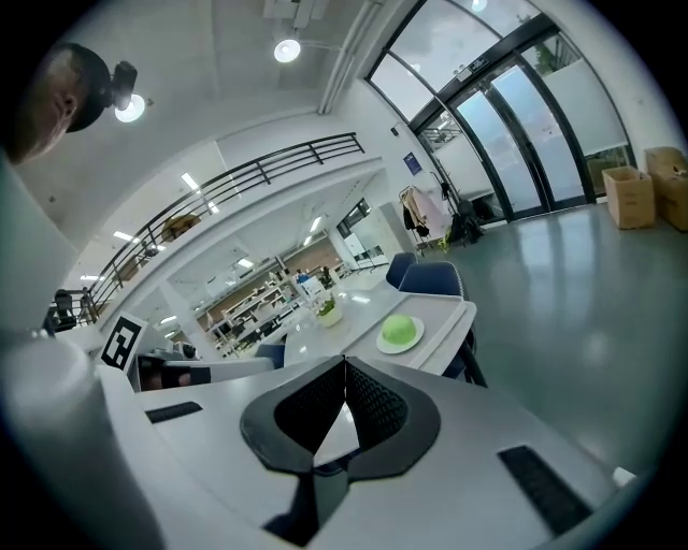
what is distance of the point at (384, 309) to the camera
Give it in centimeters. The depth is 73.7 cm.
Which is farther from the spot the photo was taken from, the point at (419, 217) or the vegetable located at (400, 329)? The farther one is the point at (419, 217).
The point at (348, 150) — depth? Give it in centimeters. Maybe 364.2 cm.
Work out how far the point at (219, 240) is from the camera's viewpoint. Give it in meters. Roughly 2.419 m.
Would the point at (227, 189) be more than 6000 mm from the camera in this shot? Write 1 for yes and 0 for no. 0
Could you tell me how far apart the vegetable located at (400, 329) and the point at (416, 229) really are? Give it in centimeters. The distance is about 364.2 cm.
